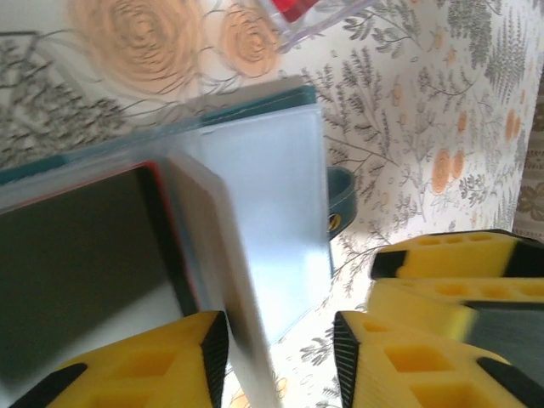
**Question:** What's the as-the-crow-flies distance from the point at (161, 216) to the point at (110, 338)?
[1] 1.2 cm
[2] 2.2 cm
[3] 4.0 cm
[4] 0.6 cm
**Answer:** [3]

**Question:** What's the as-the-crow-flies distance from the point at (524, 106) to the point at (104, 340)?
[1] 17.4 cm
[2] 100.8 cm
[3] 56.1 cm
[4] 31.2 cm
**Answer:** [3]

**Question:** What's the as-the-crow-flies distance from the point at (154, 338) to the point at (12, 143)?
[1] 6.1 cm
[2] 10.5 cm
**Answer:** [1]

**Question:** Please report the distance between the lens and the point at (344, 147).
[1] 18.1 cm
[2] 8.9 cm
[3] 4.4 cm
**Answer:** [1]

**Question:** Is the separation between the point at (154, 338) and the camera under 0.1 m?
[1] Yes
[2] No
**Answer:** [1]

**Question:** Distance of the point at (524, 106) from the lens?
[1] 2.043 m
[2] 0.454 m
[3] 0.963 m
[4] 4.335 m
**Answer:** [2]

